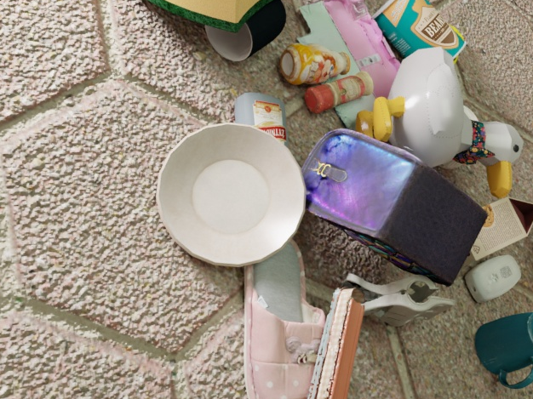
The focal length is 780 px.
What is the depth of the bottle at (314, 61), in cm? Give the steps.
Edges: (278, 64), (351, 64)
Real span ≈ 11.1 cm
Apparent span = 351 - 278 = 73 px
Distance = focal length × real span / apparent span = 780 × 11.1 / 73 = 118.6 cm
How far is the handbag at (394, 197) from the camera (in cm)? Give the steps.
Edges: (309, 153), (469, 253)
Real span ≈ 25.8 cm
Apparent span = √((469 - 309)² + (253 - 153)²) = 189 px
Distance = focal length × real span / apparent span = 780 × 25.8 / 189 = 106.5 cm
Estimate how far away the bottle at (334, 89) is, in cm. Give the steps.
Edges: (305, 103), (372, 80)
Real span ≈ 11.0 cm
Apparent span = √((372 - 305)² + (103 - 80)²) = 71 px
Distance = focal length × real span / apparent span = 780 × 11.0 / 71 = 120.8 cm
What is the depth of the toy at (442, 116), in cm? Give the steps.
Edges: (360, 111), (511, 187)
Real span ≈ 26.5 cm
Apparent span = √((511 - 360)² + (187 - 111)²) = 169 px
Distance = focal length × real span / apparent span = 780 × 26.5 / 169 = 122.3 cm
